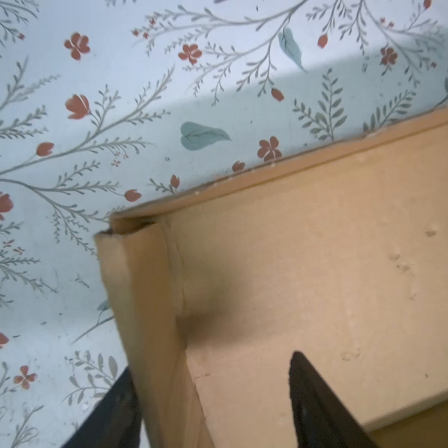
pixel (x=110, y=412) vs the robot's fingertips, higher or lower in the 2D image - lower
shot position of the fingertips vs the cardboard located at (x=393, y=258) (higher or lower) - lower
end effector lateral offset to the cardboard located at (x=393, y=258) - 10.9 cm to the right
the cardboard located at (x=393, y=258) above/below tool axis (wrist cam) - 0.1 cm up
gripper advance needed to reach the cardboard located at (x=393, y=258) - 6.6 cm
